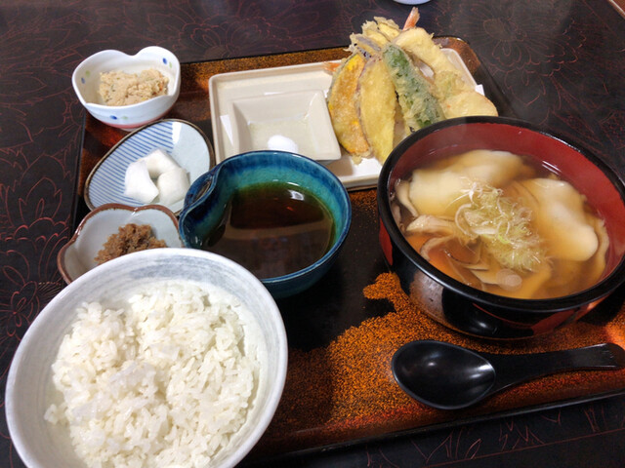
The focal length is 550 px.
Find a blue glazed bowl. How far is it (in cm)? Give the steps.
Position in the image: (255, 174)
Edge pixels: (188, 189), (349, 222)
Size in the image = √((349 − 188)² + (222 − 189)²) = 164 px
Physical size ≈ 10.8 cm
Depth = focal length × physical size ÷ size in the image = 550 × 10.8 ÷ 164 = 36.2 cm
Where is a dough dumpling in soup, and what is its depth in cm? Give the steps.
Position in the image: (461, 179)
Edge pixels: (410, 200), (519, 157)
Size in the image = √((519 − 410)² + (200 − 157)²) = 117 px
Physical size ≈ 7.6 cm
Depth = focal length × physical size ÷ size in the image = 550 × 7.6 ÷ 117 = 35.7 cm
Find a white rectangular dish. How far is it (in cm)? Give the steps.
Position in the image: (288, 84)
Edge pixels: (210, 99), (479, 88)
Size in the image = √((479 − 210)² + (99 − 88)²) = 269 px
Physical size ≈ 23.3 cm
Depth = focal length × physical size ÷ size in the image = 550 × 23.3 ÷ 269 = 47.6 cm
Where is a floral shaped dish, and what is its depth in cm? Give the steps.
Position in the image: (107, 226)
Edge pixels: (57, 256), (170, 211)
Size in the image = √((170 − 57)² + (256 − 211)²) = 122 px
Physical size ≈ 8.2 cm
Depth = focal length × physical size ÷ size in the image = 550 × 8.2 ÷ 122 = 37.0 cm
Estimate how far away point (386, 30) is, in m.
0.465
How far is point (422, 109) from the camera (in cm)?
42.2
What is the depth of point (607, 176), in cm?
32.4
